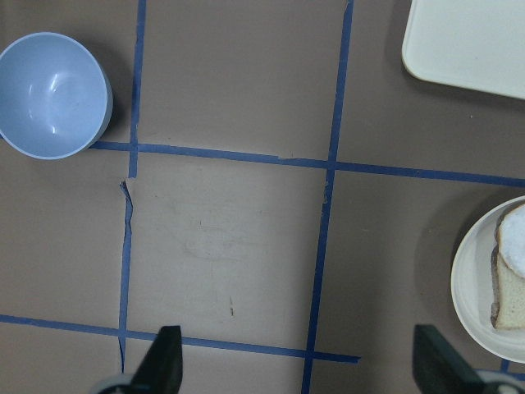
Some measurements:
1. Is the plate at (471, 278) leftward or rightward of the gripper?
Right.
2. my fingertips and the bread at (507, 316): how far apart? A rough figure will do.
About 0.40 m.
3. Quick check: fingertips to the plate at (471, 278), along the approach axis, how far? A rough figure will do.
About 0.29 m.
